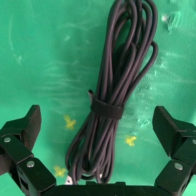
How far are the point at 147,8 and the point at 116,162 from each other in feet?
0.50

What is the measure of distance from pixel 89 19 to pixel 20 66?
7.7 cm

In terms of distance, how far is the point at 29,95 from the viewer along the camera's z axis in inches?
6.85

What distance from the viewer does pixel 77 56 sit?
16.3cm

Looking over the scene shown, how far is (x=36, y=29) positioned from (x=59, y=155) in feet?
0.43

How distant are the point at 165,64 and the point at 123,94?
0.05 metres

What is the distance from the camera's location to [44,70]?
167mm

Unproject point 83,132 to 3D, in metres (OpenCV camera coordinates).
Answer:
(-0.015, 0.034, 0.175)

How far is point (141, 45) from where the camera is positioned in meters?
0.15

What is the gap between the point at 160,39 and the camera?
15.8cm

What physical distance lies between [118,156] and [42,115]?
92 mm

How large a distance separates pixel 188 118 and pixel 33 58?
6.30 inches

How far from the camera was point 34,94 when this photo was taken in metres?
0.17

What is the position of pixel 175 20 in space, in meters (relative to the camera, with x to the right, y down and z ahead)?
(0.065, -0.065, 0.153)

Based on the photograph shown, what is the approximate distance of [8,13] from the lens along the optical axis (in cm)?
15.3

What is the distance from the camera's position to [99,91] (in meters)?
0.16

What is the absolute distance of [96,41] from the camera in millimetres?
159

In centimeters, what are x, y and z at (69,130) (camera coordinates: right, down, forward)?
(-3.0, 3.4, 18.5)
